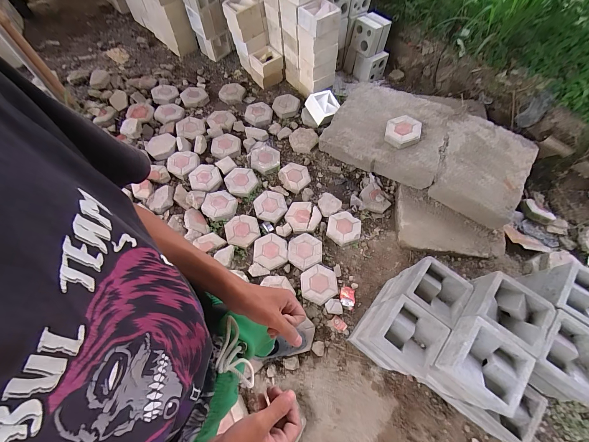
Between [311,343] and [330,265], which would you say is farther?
[330,265]

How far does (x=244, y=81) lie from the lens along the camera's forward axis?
2.11 meters

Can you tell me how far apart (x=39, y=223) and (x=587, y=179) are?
2342 millimetres

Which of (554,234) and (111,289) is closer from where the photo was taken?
(111,289)

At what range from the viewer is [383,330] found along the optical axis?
91.6 centimetres

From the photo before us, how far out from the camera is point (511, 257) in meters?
1.42

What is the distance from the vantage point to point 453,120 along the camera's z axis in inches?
60.51

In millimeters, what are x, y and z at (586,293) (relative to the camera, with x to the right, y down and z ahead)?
(958, 238, 849)

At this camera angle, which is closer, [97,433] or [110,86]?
[97,433]

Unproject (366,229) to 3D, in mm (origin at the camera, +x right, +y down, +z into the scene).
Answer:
(447, 53, 1598)

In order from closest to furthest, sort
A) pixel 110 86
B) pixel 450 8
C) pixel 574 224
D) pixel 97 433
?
1. pixel 97 433
2. pixel 574 224
3. pixel 450 8
4. pixel 110 86

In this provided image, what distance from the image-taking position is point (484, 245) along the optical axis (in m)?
1.43

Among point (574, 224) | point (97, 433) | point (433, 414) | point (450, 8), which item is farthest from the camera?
point (450, 8)

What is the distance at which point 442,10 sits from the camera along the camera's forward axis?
5.973 feet

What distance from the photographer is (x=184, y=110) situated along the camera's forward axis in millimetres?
1888

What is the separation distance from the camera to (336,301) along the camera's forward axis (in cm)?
139.3

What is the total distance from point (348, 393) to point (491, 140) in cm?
157.5

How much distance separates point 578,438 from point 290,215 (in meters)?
1.64

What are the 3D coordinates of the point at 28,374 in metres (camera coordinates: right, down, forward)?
(-0.155, 0.089, 0.151)

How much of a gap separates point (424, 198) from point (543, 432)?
1178 mm

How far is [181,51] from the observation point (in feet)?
6.72

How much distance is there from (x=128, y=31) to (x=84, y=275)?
2784 millimetres

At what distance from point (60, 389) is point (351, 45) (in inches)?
96.79
